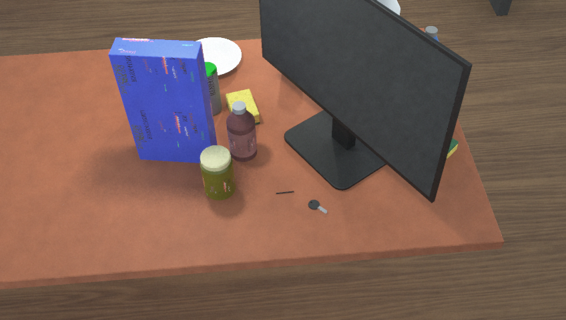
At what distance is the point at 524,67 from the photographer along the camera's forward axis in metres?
2.594

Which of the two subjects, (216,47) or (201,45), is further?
(216,47)

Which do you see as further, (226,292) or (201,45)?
(226,292)

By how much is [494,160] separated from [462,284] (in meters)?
0.555

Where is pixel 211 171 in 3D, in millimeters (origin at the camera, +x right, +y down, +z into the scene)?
(-146, 23, 1259)

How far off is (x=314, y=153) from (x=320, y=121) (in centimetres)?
10.2

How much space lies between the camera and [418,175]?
3.933 ft

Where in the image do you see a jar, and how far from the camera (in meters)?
(217, 173), 1.263 meters

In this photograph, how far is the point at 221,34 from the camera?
2783mm

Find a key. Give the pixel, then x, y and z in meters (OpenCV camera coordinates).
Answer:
[316, 206], at (0.071, 0.100, 1.316)

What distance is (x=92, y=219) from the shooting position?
1.310 m

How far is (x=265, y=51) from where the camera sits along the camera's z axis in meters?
1.484

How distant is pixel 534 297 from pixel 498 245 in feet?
2.490

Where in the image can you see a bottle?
(241, 133)

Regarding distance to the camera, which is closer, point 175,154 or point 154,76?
point 154,76

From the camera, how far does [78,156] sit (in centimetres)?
142.9

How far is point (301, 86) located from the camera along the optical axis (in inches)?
55.89

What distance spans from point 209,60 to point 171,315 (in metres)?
0.796

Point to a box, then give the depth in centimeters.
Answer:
(165, 97), 125.7 centimeters

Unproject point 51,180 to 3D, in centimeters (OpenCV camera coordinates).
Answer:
(-52.3, 4.6, 138.4)

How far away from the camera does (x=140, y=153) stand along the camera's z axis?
1.402 metres
